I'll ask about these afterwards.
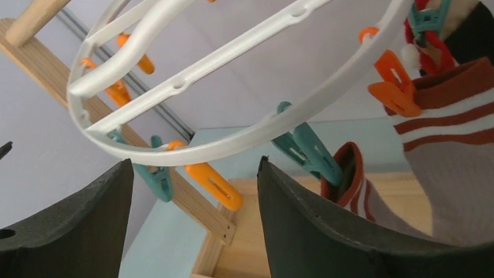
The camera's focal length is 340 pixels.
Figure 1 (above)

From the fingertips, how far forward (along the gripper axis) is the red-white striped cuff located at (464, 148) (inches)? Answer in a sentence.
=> Along where the gripper points, the separation between its tips and the red-white striped cuff located at (464, 148) is 2.3 in.
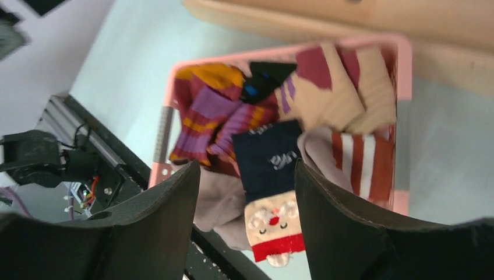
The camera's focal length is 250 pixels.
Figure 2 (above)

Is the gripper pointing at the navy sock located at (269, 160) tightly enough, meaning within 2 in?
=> No.
